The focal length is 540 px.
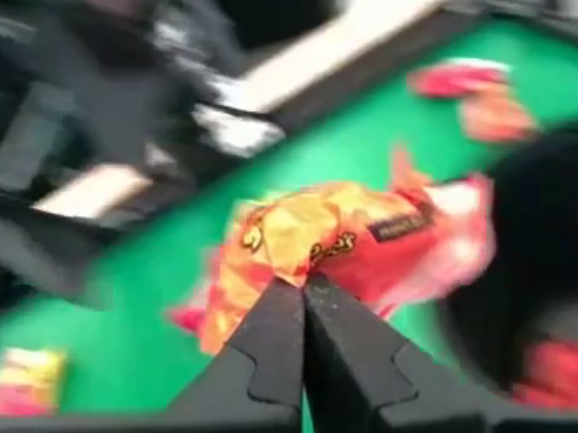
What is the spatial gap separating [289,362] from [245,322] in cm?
1.4

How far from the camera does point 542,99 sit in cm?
49.4

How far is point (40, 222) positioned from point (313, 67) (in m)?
0.524

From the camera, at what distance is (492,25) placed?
60.0 cm

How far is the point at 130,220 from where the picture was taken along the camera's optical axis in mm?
598

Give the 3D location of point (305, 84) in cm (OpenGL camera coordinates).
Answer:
(1.9, 16.0, -65.5)

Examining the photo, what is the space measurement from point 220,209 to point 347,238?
47.0cm

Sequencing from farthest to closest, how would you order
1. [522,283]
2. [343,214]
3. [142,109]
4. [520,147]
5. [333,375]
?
[522,283] → [520,147] → [142,109] → [343,214] → [333,375]

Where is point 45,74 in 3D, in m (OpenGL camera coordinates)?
(-0.092, 0.054, -0.196)

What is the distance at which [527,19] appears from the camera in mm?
562

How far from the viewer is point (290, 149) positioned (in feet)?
1.966

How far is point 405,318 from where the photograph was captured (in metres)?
0.396

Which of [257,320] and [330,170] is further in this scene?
[330,170]

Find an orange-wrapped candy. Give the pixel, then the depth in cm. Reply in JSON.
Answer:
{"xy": [355, 245], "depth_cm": 11.6}

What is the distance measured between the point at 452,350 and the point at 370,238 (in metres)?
0.122

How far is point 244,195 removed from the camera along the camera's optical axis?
0.576 metres

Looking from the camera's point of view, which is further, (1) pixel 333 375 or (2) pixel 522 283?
(2) pixel 522 283

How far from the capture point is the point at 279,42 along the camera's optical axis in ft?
8.498
